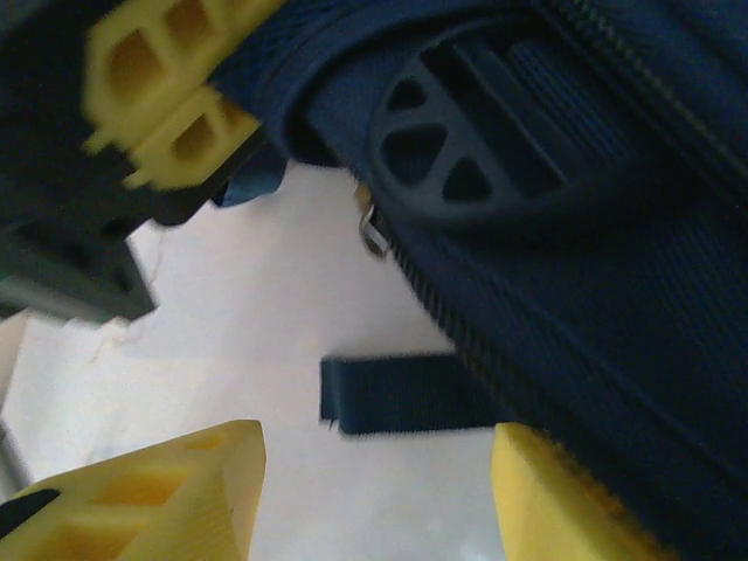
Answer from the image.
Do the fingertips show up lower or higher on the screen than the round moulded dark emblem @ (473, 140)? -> lower
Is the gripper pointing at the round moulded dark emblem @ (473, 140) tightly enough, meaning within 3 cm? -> no
